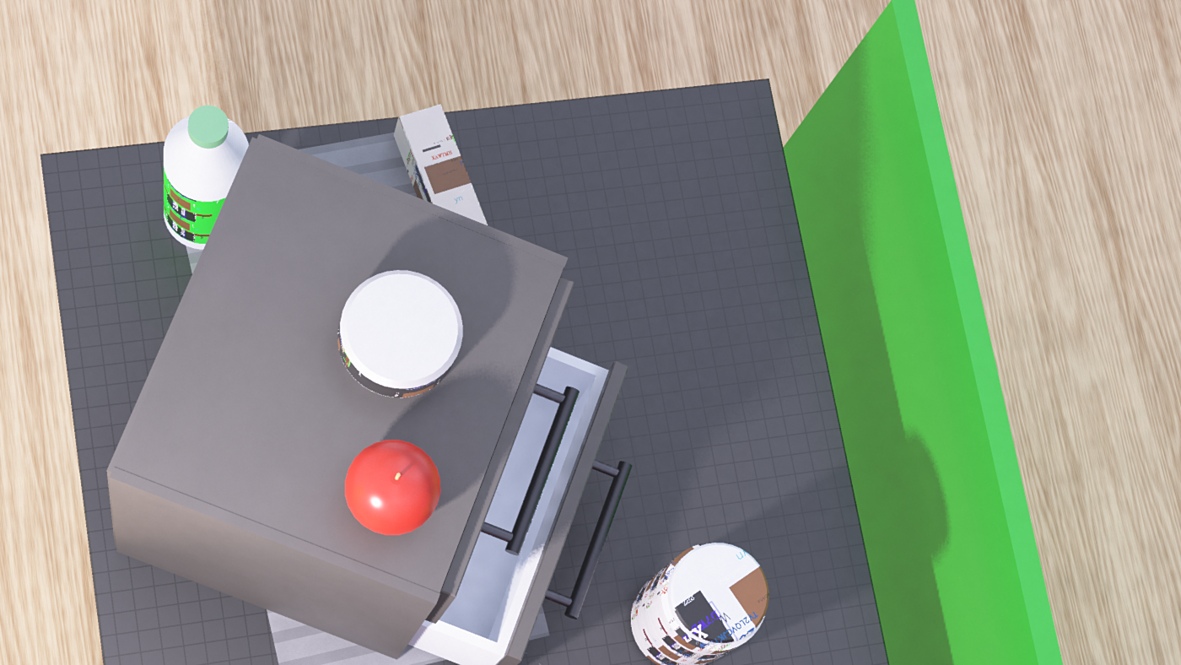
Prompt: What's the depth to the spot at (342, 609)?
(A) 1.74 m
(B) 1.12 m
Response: A

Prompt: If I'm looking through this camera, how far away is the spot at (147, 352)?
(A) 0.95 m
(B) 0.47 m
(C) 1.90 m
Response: C

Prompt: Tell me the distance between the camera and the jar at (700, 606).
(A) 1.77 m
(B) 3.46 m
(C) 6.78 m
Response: A

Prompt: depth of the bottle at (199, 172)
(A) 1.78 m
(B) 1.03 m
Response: A

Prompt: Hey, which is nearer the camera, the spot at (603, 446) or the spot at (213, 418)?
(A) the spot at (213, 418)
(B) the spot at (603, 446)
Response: A

